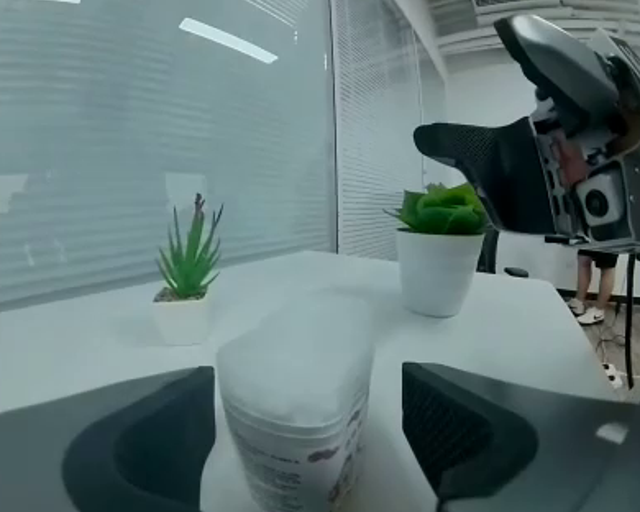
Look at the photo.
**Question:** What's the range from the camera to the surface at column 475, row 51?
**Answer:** 83.3 in or so.

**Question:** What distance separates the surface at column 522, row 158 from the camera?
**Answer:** Roughly 5.8 in from the viewpoint.

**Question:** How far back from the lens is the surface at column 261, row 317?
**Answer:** 11.3 in, roughly.

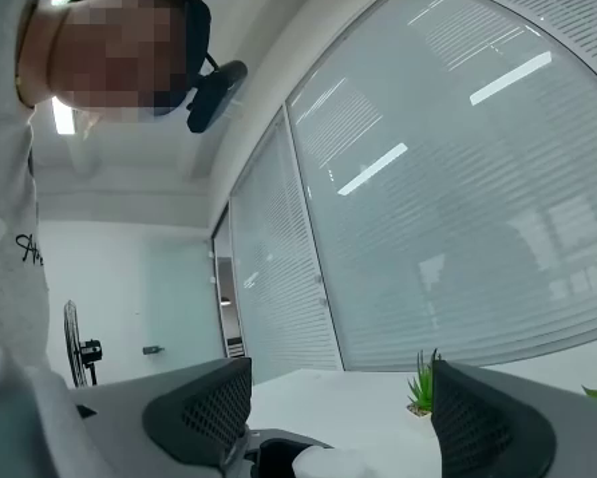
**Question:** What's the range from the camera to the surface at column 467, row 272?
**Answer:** 14.8 in or so.

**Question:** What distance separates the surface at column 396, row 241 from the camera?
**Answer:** Roughly 21.7 in from the viewpoint.

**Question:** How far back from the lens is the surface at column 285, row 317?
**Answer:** 40.4 in, roughly.

